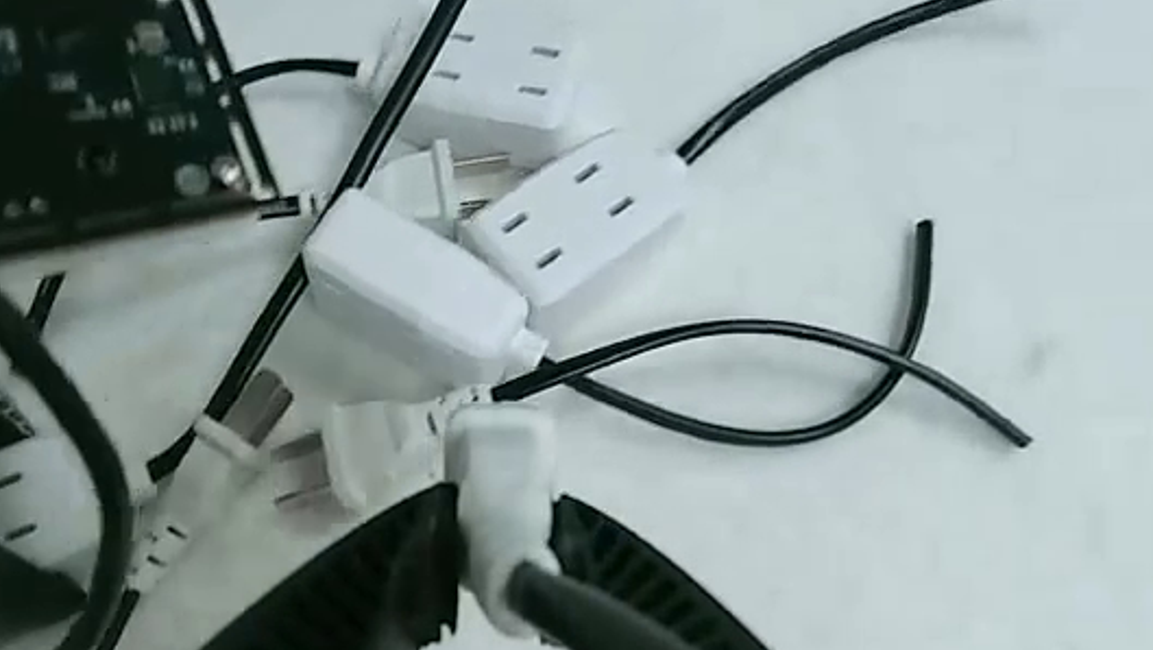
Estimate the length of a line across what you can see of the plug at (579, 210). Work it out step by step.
True size ≈ 2.9 cm
Edges: (543, 168), (624, 262)
Size in pixels = √((624 − 543)² + (262 − 168)²) = 124 px
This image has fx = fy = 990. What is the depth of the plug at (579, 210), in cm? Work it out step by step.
Distance from the camera = focal length × true size ÷ size in pixels = 990 × 2.9 ÷ 124 = 23.2 cm
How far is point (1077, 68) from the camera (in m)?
0.254
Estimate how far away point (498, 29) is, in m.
0.246
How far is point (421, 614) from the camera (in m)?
0.117
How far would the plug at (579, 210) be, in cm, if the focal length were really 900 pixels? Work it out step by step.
Distance from the camera = focal length × true size ÷ size in pixels = 900 × 2.9 ÷ 124 = 21.0 cm
